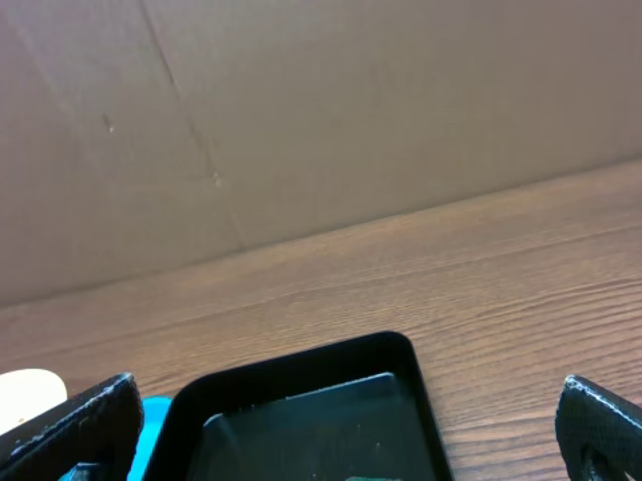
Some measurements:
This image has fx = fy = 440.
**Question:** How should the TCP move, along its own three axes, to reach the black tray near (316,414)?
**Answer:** 2.4 centimetres left, 18.6 centimetres down, 17.1 centimetres forward

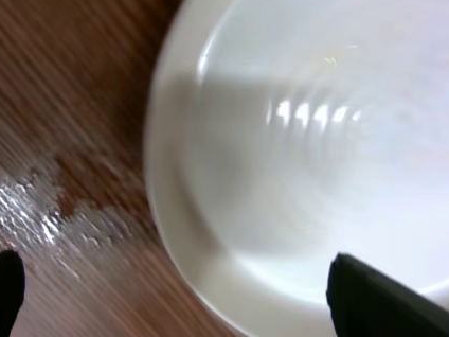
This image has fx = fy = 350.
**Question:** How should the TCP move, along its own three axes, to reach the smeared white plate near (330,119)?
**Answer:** 6.1 centimetres right, 2.3 centimetres up, 5.4 centimetres forward

